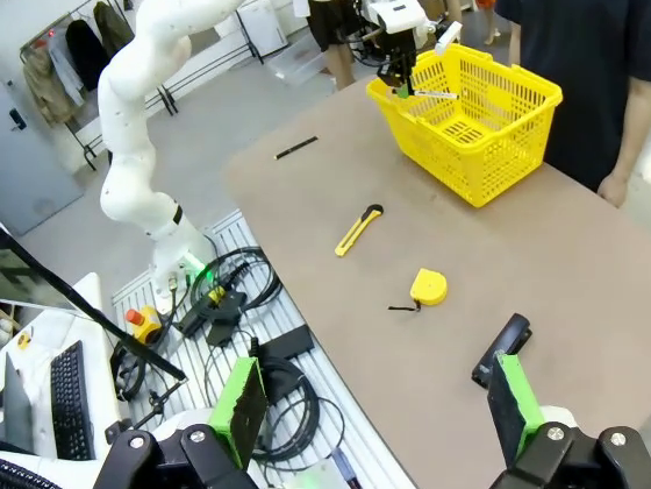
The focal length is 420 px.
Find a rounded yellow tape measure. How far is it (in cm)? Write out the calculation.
Pixel: (429, 286)
Endpoints: (412, 282), (446, 293)
Apparent size = √((446 − 412)² + (293 − 282)²) = 36 px
True size ≈ 6.3 cm
Depth = focal length × true size ÷ apparent size = 420 × 6.3 ÷ 36 = 73.5 cm
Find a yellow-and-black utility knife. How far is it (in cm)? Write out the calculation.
Pixel: (358, 229)
Endpoints: (336, 253), (380, 205)
Apparent size = √((380 − 336)² + (253 − 205)²) = 65 px
True size ≈ 14.0 cm
Depth = focal length × true size ÷ apparent size = 420 × 14.0 ÷ 65 = 90.5 cm
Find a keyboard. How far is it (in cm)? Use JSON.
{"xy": [70, 394], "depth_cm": 84.7}
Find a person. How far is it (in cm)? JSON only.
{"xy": [587, 28], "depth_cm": 71.2}
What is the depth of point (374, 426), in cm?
60.0
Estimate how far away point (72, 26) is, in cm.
275.6
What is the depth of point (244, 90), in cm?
363.2
